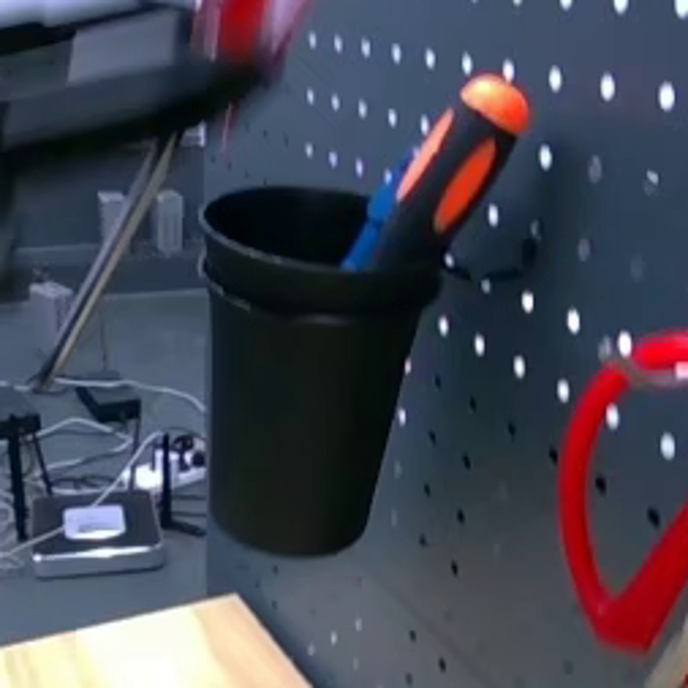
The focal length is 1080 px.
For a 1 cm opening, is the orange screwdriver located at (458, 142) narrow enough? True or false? false
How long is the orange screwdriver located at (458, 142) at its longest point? ~6.5 cm
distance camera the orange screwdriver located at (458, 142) ~31.9 cm
